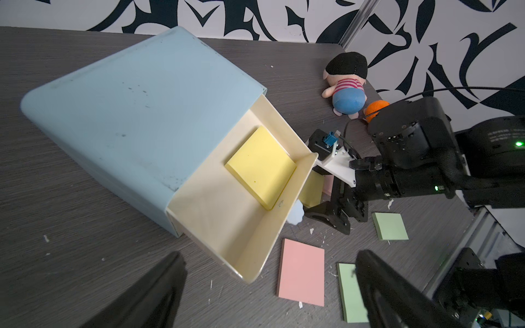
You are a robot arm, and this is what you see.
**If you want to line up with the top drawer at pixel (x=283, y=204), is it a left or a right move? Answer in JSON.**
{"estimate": "right"}

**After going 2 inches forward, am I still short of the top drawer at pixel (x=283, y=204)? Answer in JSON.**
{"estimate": true}

